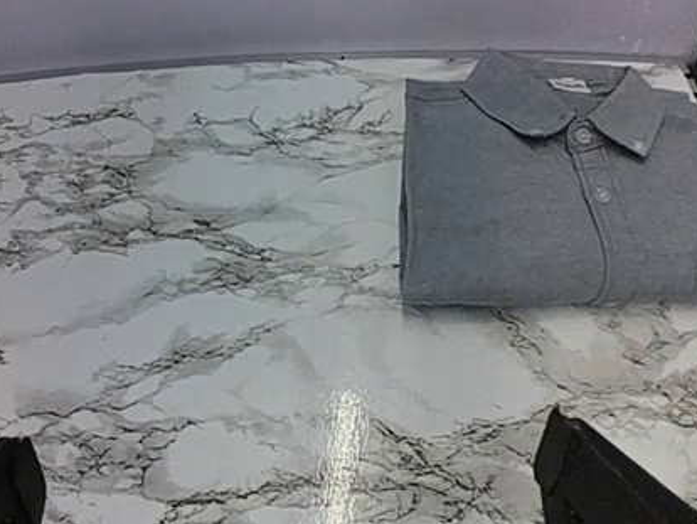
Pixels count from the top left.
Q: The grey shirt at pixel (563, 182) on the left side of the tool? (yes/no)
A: No.
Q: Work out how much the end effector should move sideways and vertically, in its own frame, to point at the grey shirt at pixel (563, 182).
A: Right by 194 mm, then down by 69 mm.
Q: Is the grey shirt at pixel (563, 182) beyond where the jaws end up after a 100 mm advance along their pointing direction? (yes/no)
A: Yes.
